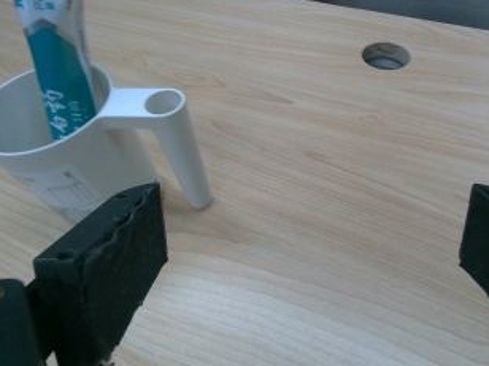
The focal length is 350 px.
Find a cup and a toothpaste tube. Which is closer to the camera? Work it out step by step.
Cup: pixel (75, 170), depth ≈ 18.4 cm
Toothpaste tube: pixel (50, 5), depth ≈ 16.3 cm
Comparison: 16.3 < 18.4
Answer: toothpaste tube
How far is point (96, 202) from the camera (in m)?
0.210
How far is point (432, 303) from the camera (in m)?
0.207
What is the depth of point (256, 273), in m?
0.224
